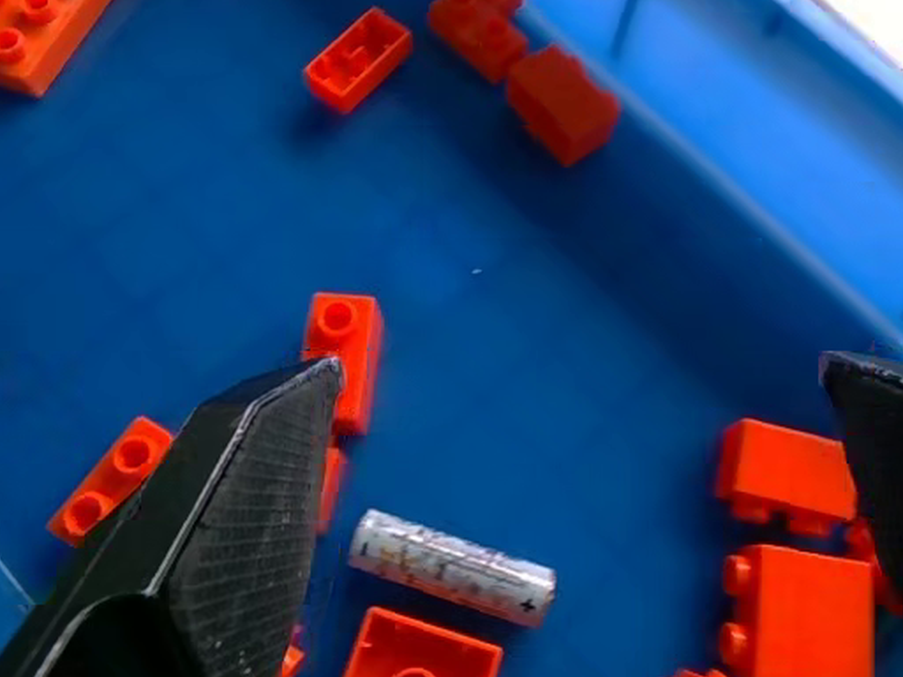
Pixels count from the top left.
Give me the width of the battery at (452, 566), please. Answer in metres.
~0.013 metres
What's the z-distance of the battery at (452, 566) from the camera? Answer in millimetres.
~147 millimetres
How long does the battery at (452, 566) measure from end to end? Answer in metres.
~0.044 metres
